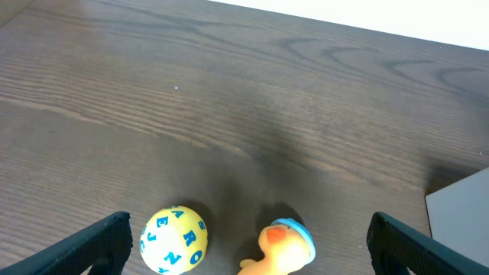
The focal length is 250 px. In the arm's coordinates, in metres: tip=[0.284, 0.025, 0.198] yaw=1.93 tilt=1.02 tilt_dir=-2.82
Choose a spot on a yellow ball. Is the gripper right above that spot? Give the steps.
Yellow ball: pixel (173, 234)
Going straight down, the gripper lands at: (232, 270)
Error right in the image ~ -0.057 m
Error up in the image ~ 0.025 m
Image right, in the arm's axes = (cos(yaw), sin(yaw)) = (cos(1.93), sin(1.93)) = (-0.352, 0.936)
Image up, in the arm's axes = (-sin(yaw), cos(yaw)) = (-0.936, -0.352)
Move = error right * image right + error up * image up = -0.057 * (-0.352, 0.936) + 0.025 * (-0.936, -0.352) = (-0.003, -0.062) m
New position = tip + move = (0.284, 0.025) + (-0.003, -0.062) = (0.281, -0.037) m
Distance to move = sqrt((-0.003)**2 + (-0.062)**2) = 0.062 m
Lined up (within 0.02 m)? 0.062 >= 0.02, so no
